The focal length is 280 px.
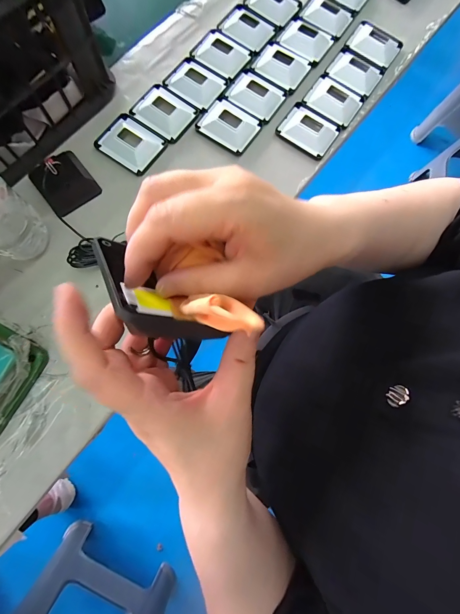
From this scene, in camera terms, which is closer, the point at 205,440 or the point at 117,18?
the point at 205,440

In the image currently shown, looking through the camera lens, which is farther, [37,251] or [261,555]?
[37,251]

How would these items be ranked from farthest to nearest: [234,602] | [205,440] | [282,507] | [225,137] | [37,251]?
[225,137], [37,251], [282,507], [234,602], [205,440]

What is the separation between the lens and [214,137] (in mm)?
393

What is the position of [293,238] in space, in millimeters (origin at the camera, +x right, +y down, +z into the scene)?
(34, -37, 149)

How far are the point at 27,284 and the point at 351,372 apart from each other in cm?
37.3

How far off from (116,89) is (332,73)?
32.9cm

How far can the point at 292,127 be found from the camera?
0.396 m

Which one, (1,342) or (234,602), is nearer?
(234,602)

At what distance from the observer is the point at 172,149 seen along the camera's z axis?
1.285ft

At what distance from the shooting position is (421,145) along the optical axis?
1404mm

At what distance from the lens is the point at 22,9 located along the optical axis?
0.280 meters

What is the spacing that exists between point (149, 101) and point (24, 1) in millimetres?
146

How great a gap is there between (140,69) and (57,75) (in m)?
0.140

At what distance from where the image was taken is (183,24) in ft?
1.409

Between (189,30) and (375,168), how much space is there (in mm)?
1402

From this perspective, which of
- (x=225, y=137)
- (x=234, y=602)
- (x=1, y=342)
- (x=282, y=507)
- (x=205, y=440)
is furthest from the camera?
(x=225, y=137)

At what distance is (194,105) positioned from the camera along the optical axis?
405 mm

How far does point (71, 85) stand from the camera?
14.17 inches

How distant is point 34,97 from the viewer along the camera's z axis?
0.330 m

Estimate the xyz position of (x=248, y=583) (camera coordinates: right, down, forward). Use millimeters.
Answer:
(12, 185, 186)

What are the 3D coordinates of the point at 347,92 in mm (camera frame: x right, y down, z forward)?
(178, -325, 421)

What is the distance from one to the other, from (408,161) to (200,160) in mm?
1513
